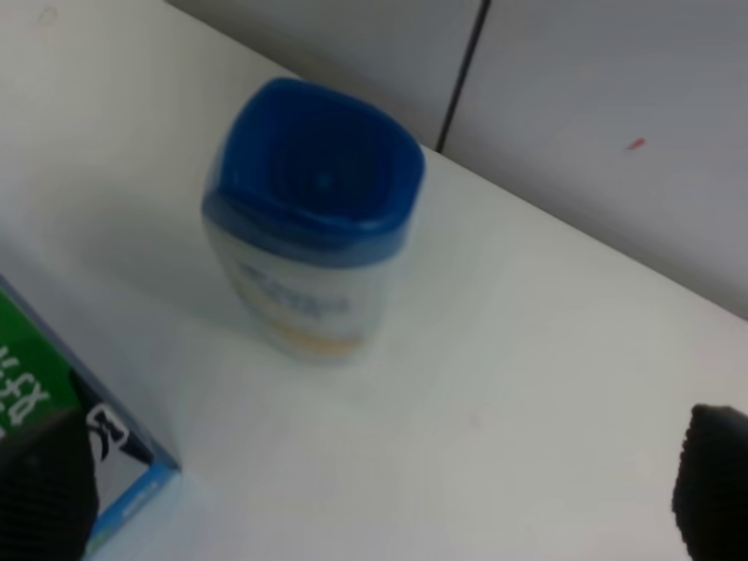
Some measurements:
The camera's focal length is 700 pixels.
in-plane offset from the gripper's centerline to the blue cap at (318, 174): left 0.015 metres; up 0.040 metres
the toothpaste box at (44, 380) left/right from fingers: left 0.116 metres
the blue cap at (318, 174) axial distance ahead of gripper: 0.044 metres
